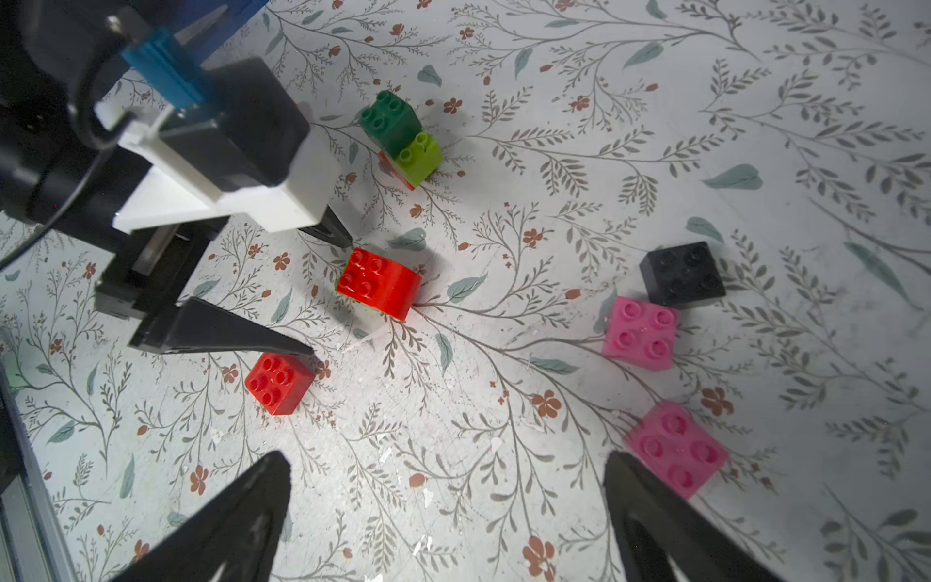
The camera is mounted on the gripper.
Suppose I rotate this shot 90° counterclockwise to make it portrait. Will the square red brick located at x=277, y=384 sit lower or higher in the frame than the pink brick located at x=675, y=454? lower
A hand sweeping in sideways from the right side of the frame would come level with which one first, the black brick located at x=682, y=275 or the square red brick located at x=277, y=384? the black brick
